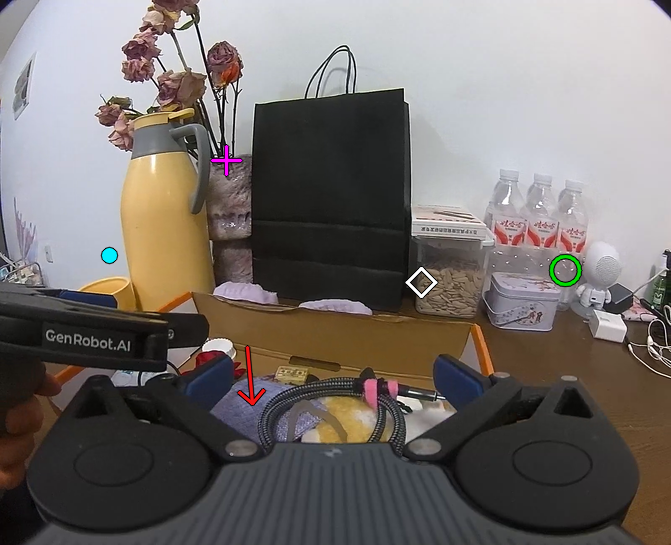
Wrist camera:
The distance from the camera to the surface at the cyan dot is 844 millimetres.
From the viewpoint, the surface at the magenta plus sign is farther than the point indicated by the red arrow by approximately 264 millimetres.
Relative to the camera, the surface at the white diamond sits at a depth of 443 millimetres.
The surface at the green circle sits 424 millimetres from the camera.
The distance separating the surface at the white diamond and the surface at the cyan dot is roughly 966 millimetres.
